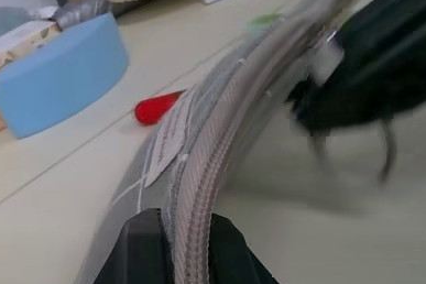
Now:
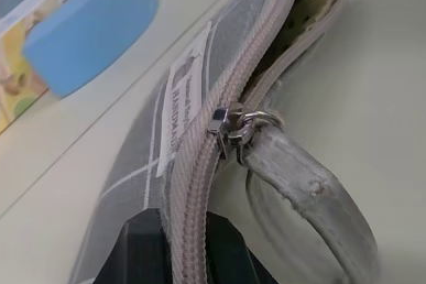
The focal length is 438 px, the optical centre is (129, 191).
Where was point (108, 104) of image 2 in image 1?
[63, 153]
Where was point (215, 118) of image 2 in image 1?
moved
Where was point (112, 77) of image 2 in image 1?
[72, 128]
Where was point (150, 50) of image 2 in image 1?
[112, 109]
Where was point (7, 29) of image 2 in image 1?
out of view
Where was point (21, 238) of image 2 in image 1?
out of view
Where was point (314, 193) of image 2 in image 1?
moved
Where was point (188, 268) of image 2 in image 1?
on the gripper
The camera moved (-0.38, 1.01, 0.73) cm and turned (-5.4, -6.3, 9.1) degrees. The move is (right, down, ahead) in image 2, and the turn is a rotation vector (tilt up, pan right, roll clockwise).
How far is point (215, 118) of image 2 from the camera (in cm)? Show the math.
Match in image 1: it moved, so can't triangulate
Depth by eye ≈ 7.9 cm
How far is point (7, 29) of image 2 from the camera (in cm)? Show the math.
Match in image 1: out of view, so can't triangulate
Depth by eye ≈ 36.6 cm
